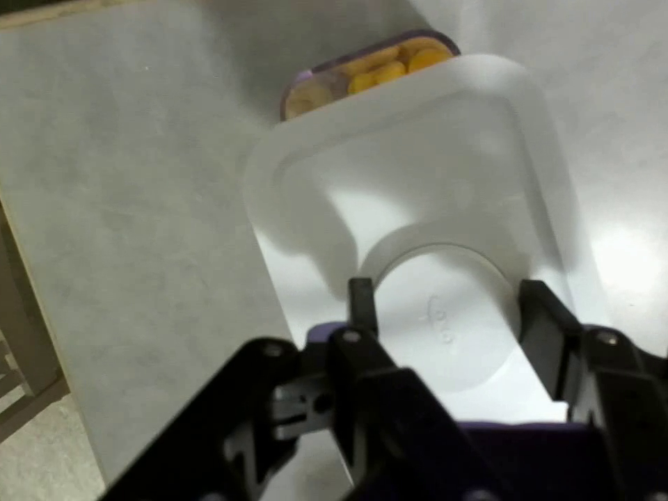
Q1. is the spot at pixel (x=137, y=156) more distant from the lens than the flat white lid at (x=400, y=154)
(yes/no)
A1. yes

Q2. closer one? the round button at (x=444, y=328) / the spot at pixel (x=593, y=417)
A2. spot at pixel (x=593, y=417)

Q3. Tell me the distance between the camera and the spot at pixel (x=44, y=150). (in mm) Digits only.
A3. 505

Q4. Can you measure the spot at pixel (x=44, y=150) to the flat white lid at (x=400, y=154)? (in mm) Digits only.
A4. 453

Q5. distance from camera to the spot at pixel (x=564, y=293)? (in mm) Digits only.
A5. 172

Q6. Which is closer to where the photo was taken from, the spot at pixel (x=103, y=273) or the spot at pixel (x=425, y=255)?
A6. spot at pixel (x=425, y=255)

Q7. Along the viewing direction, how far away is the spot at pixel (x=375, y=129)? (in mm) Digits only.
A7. 169

